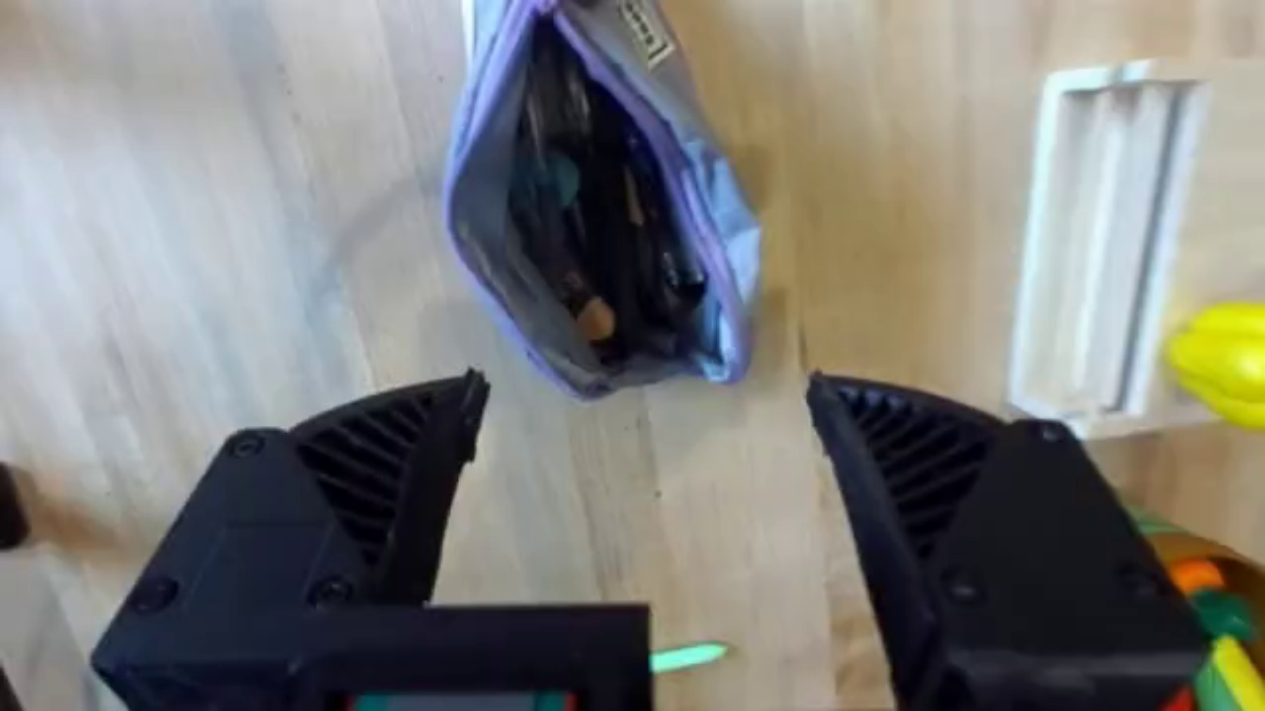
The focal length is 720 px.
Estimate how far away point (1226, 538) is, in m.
0.487
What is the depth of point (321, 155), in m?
0.339
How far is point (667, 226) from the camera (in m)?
0.329
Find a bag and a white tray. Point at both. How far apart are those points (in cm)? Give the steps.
Bag: pixel (704, 218), depth ≈ 28.2 cm
White tray: pixel (1107, 236), depth ≈ 39.0 cm
Gap in the image plane ≈ 22.7 cm
Depth gap = 39.0 - 28.2 = 10.8 cm
Straight-line distance = √(gap in the image plane² + depth gap²) = √(22.7² + 10.8²) = 25.1 cm
